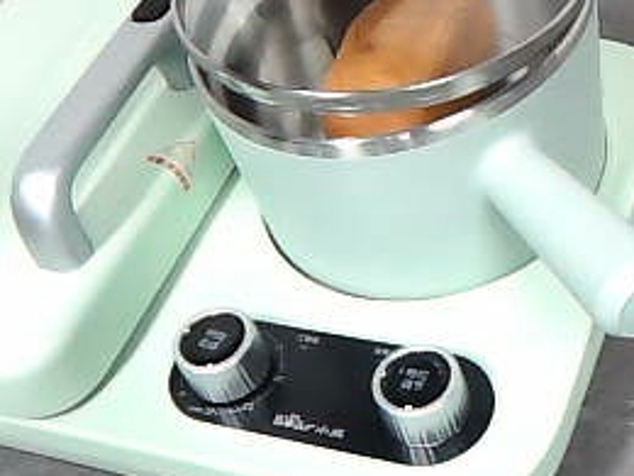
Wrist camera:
Give the depth of the point at (615, 15) relative to the camera. [centimeters] Digits only.
60.9
Give the depth of the orange-brown potato @ (408, 40) relative to the camera. [centimeters] Digits only.
41.7
Give the depth of the steamer @ (403, 189) relative to the camera. [centimeters] Digits only.
39.1
Give the depth of the point at (28, 233) relative to the camera. [centimeters] Digits only.
44.6
Give the depth of the point at (181, 467) relative to the camera. [centimeters] Digits only.
42.6
Give the depth of the point at (320, 447) relative to the camera. [centimeters] Digits only.
40.4
Based on this photo, what's the distance between the orange-brown potato @ (408, 40) and the point at (181, 467) (centimeters)? Digits only.
18.3
